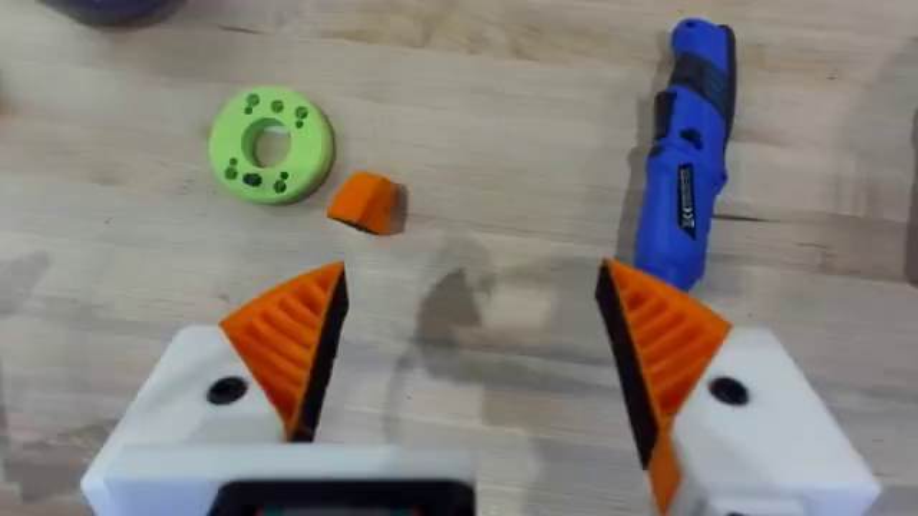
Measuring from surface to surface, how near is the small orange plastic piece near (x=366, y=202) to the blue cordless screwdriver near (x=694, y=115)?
174 millimeters
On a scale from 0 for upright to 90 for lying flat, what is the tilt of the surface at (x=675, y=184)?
68°
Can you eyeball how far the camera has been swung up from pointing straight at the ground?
5°
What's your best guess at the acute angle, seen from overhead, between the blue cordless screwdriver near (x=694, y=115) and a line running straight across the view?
81°
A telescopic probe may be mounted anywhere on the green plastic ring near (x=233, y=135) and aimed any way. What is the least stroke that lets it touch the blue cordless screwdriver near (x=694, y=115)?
225 millimeters
